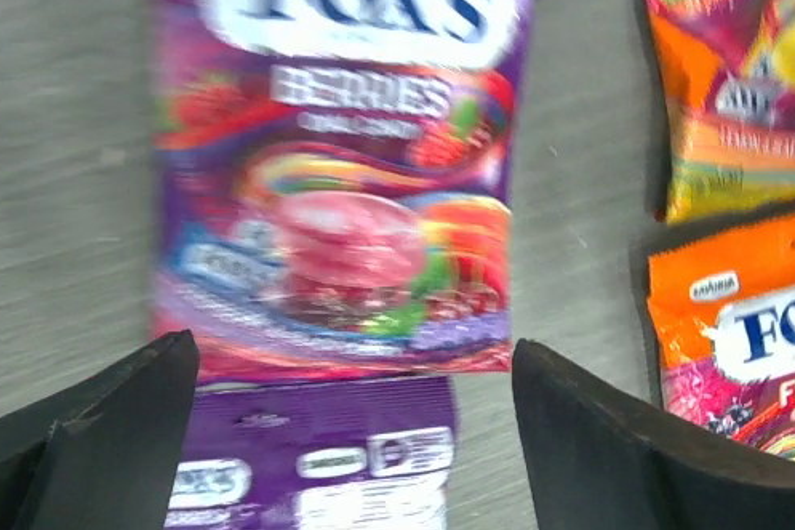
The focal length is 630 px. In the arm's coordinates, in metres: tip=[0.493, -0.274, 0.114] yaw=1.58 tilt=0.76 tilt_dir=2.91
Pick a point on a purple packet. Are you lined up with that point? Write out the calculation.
Purple packet: pixel (339, 56)
Where the gripper would land if lowered vertically: (308, 298)
Offset right in the image ≈ 0.010 m
Offset up in the image ≈ 0.079 m
Image right, in the arm's axes = (cos(yaw), sin(yaw)) = (cos(1.58), sin(1.58)) = (-0.009, 1.000)
Image up, in the arm's axes = (-sin(yaw), cos(yaw)) = (-1.000, -0.009)
Move = offset right * image right + offset up * image up = 0.010 * (-0.009, 1.000) + 0.079 * (-1.000, -0.009) = (-0.079, 0.009) m
Target = tip + move = (0.493, -0.274) + (-0.079, 0.009) = (0.414, -0.265) m
Length of the move = sqrt((-0.079)^2 + 0.009^2) = 0.080 m
Lined up (within 0.02 m)? 0.080 >= 0.02, so no
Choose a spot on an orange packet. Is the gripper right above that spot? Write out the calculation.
Orange packet: pixel (755, 298)
Where the gripper would land if lowered vertically: (308, 298)
Offset right in the image ≈ 0.186 m
Offset up in the image ≈ -0.006 m
Image right, in the arm's axes = (cos(yaw), sin(yaw)) = (cos(1.58), sin(1.58)) = (-0.009, 1.000)
Image up, in the arm's axes = (-sin(yaw), cos(yaw)) = (-1.000, -0.009)
Move = offset right * image right + offset up * image up = 0.186 * (-0.009, 1.000) + (-0.006) * (-1.000, -0.009) = (0.004, 0.186) m
Target = tip + move = (0.493, -0.274) + (0.004, 0.186) = (0.497, -0.088) m
Length of the move = sqrt(0.004^2 + 0.186^2) = 0.186 m
Lined up (within 0.02 m)? 0.186 >= 0.02, so no
